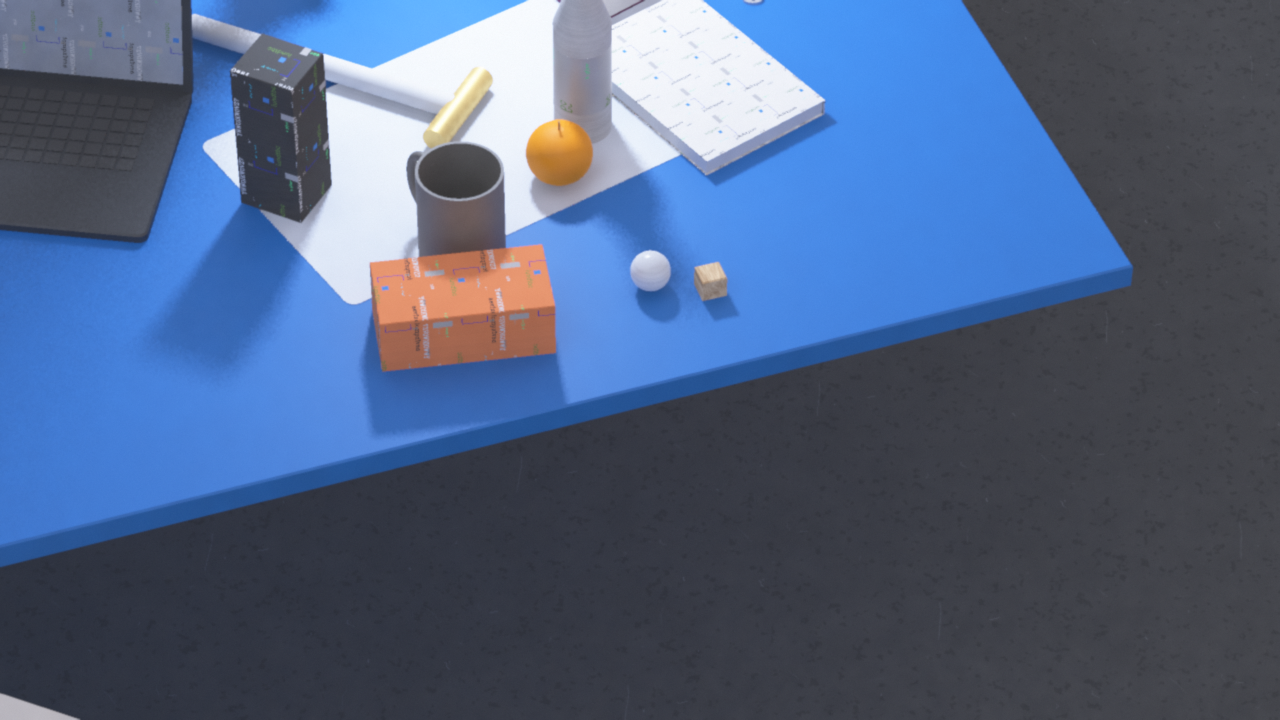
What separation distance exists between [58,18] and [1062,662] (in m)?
1.356

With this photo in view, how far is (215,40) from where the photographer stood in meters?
4.264

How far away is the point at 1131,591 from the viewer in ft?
15.437

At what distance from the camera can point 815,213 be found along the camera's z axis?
410.1 centimetres

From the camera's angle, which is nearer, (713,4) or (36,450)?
(36,450)

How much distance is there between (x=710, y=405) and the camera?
193.58 inches

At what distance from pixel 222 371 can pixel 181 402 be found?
56 millimetres

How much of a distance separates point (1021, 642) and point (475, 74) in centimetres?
96.9

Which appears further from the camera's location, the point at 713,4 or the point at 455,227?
the point at 713,4

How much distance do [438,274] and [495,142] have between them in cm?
27.6

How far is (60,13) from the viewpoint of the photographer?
4.180 m

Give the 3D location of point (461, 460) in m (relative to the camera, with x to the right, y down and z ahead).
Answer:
(-0.212, 0.120, 4.849)

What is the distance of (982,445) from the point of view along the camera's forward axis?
191.79 inches

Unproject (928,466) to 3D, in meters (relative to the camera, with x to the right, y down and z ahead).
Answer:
(0.343, 0.127, 4.846)

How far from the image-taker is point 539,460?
485.0 centimetres

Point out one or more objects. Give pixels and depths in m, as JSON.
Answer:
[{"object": "mug", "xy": [458, 198], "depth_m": 4.056}, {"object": "box", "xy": [281, 127], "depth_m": 4.003}]

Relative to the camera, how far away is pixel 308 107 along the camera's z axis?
4.010 m

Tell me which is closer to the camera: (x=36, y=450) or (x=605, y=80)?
(x=36, y=450)
